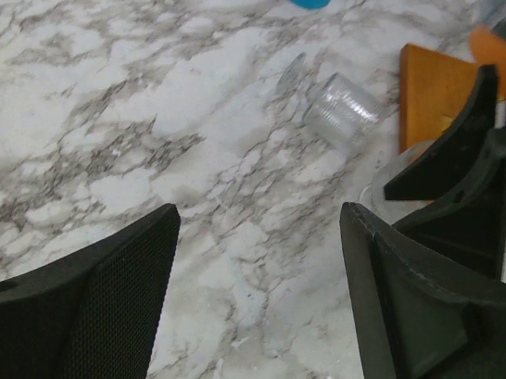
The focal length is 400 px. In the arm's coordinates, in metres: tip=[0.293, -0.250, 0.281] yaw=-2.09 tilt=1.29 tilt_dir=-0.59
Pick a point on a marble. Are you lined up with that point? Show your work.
Marble: at (139, 31)
Going straight down, the gripper lands at: (207, 287)
Offset right in the image ≈ -0.096 m
Offset up in the image ≈ 0.281 m
Image right, in the arm's axes = (cos(yaw), sin(yaw)) = (cos(-2.09), sin(-2.09)) = (-0.496, -0.868)
Image up, in the arm's axes = (-sin(yaw), cos(yaw)) = (0.868, -0.496)
Move = offset right · image right + offset up · image up = -0.096 · (-0.496, -0.868) + 0.281 · (0.868, -0.496) = (0.292, -0.056) m
New position = tip + move = (0.293, -0.250) + (0.292, -0.056) = (0.585, -0.306) m
Distance to move = √(0.292² + (-0.056)²) = 0.297 m
Lined up (within 0.02 m)? 0.297 ≥ 0.02, so no
